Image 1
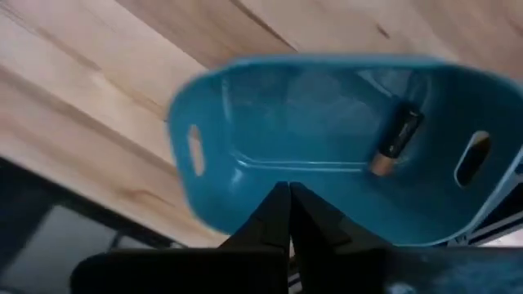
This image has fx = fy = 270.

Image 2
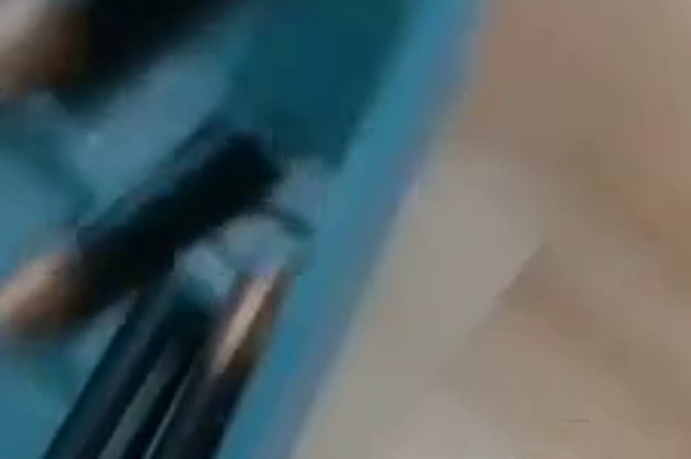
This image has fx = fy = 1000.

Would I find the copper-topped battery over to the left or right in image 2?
left
